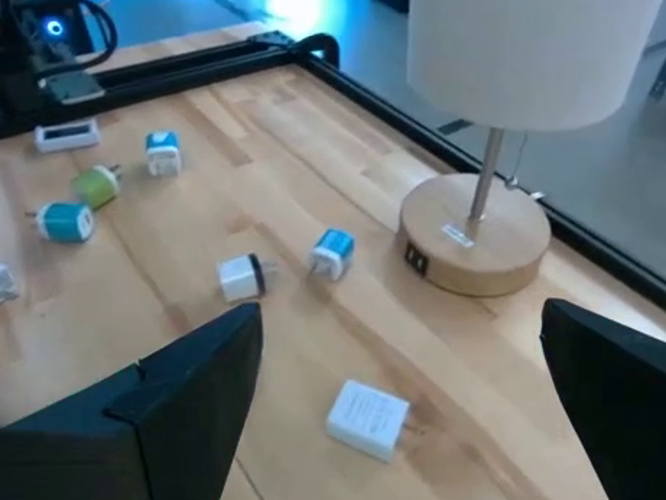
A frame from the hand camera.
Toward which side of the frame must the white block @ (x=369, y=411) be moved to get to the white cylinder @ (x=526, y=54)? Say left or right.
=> right
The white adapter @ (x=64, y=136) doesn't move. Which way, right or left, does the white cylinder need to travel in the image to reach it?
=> left
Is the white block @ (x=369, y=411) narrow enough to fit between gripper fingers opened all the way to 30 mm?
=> No
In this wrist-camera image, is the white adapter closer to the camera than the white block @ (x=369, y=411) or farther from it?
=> farther
